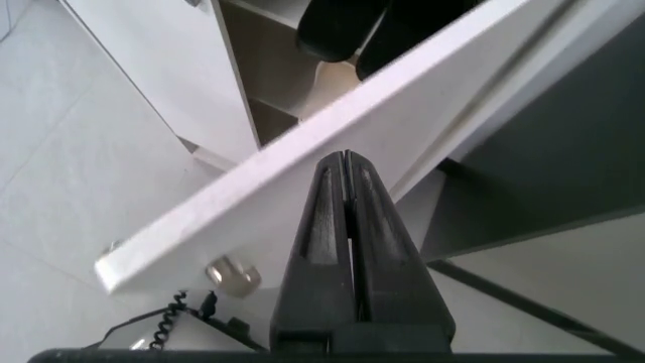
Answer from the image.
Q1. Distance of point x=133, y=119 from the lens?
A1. 100.5 cm

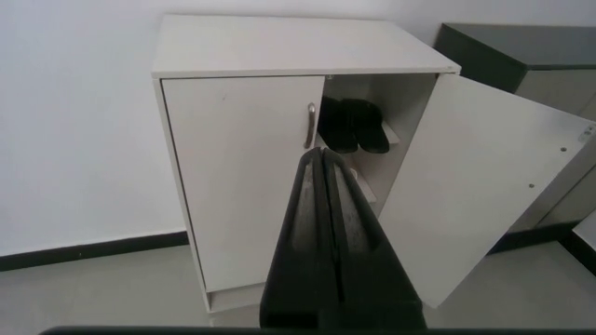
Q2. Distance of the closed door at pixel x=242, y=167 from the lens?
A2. 56.8 cm

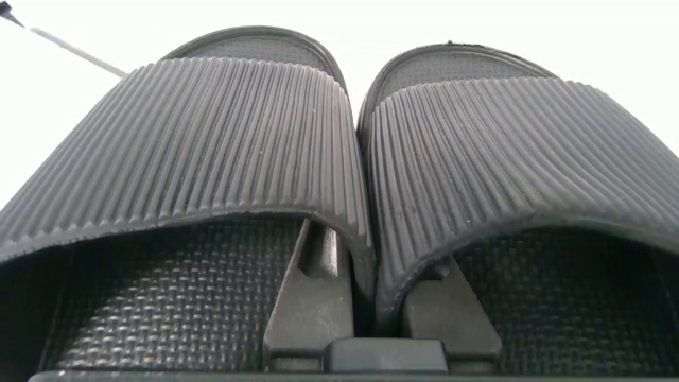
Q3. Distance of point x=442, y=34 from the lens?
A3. 33.7 cm

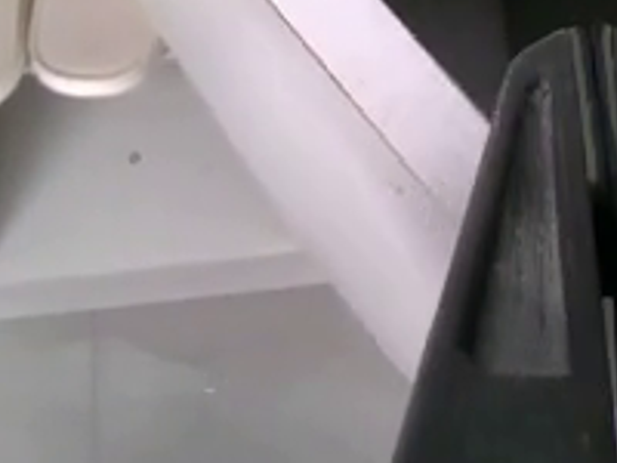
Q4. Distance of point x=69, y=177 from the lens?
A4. 83.9 cm

